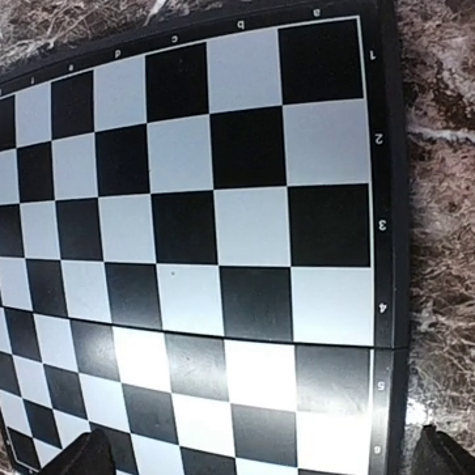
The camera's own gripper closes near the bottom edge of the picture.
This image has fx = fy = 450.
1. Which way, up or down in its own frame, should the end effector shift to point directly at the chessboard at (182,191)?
You'd move up.
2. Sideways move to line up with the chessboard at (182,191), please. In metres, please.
Something like 0.035 m left.
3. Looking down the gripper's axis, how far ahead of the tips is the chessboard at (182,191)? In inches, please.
About 4.6 in.
